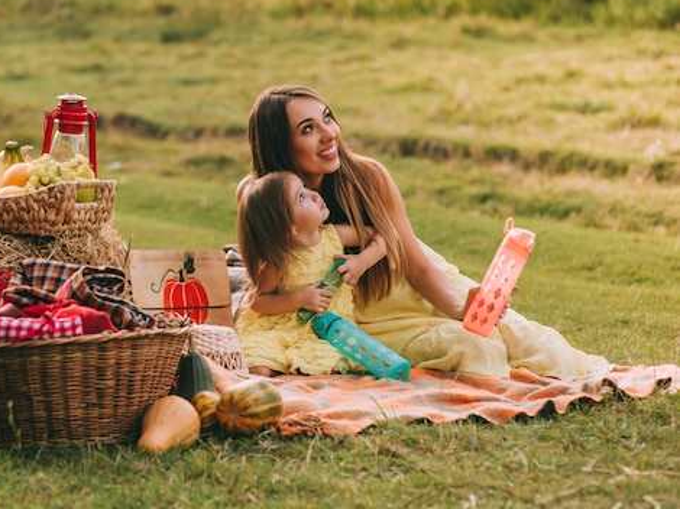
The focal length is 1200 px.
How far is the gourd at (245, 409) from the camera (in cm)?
501.6
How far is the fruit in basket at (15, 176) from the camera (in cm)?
589.8
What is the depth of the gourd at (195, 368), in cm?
532.0
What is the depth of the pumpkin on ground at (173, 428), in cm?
492.2
